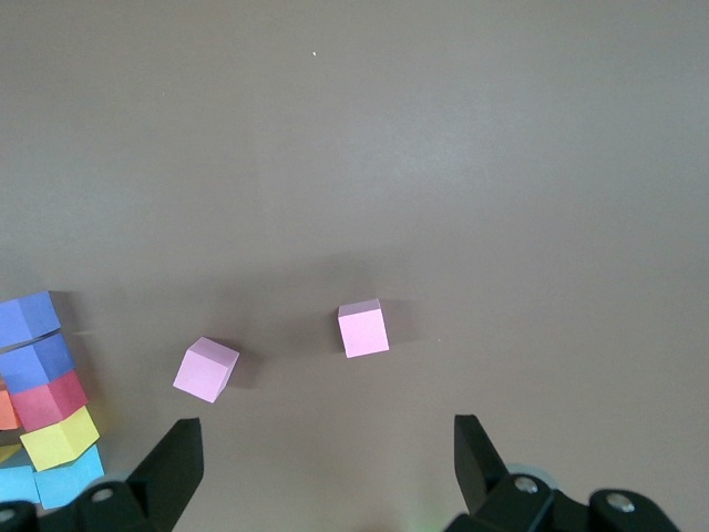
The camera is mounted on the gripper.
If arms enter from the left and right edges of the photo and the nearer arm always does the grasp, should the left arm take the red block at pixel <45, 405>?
yes

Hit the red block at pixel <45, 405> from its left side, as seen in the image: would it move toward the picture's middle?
yes

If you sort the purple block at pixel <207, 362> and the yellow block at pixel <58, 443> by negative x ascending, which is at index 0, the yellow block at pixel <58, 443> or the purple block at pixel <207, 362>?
the purple block

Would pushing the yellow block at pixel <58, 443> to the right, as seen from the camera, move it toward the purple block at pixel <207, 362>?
yes

